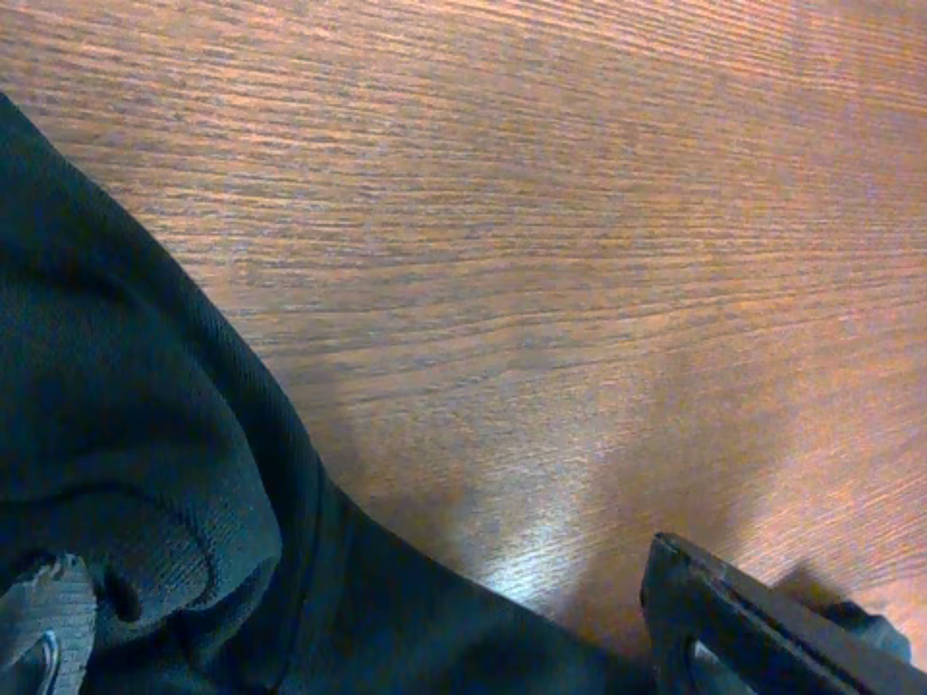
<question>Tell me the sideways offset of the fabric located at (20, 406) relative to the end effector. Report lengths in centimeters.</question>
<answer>left 6.2</answer>
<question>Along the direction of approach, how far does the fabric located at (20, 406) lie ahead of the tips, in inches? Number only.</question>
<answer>0.9</answer>
